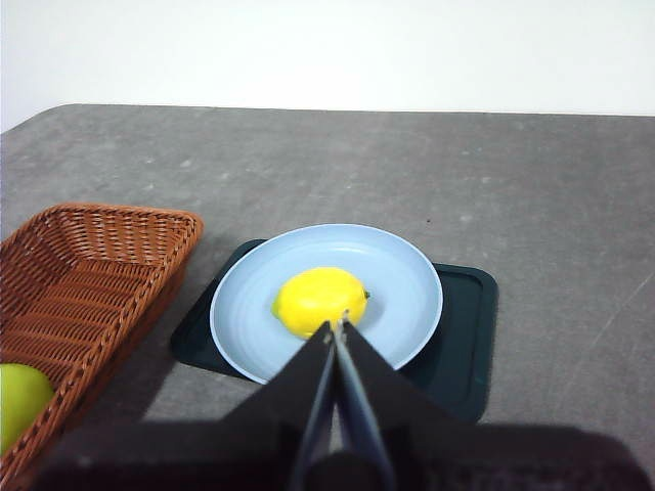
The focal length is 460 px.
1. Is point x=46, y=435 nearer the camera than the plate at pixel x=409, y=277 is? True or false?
True.
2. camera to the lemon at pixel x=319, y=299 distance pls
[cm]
35.7 centimeters.
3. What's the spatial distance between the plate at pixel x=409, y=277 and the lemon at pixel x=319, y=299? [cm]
10.2 centimeters.
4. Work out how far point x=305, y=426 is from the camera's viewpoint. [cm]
8.0 centimeters.
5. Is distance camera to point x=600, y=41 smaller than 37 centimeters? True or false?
False.
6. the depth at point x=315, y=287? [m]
0.363 meters.
